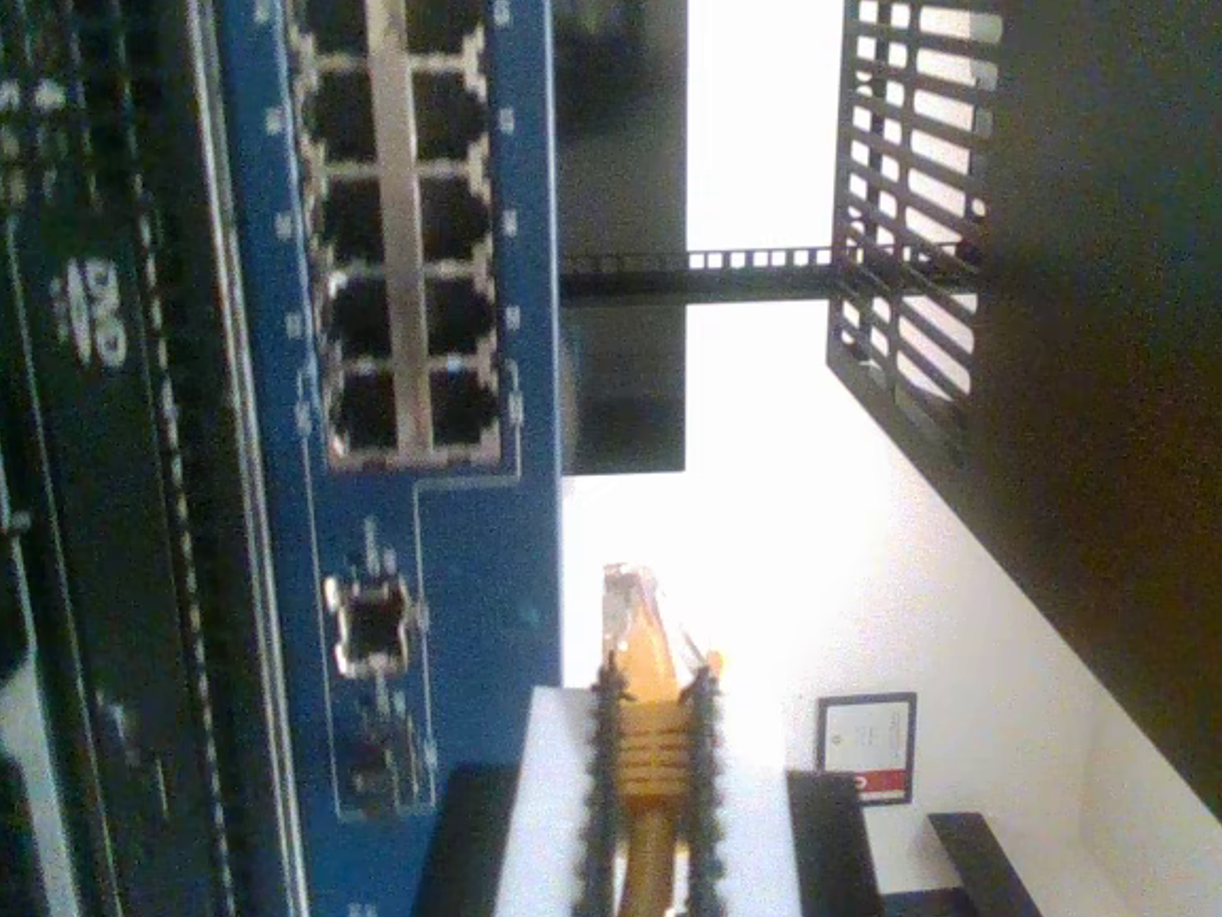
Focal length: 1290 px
Input: The length of the DVD logo at <92, 281> is what (inches)? Leave out the unit.
Output: 0.5
Input: Checking: how far is the DVD logo at <92, 281> from my camera right now (inches)? Leave out the unit.
Output: 6.7
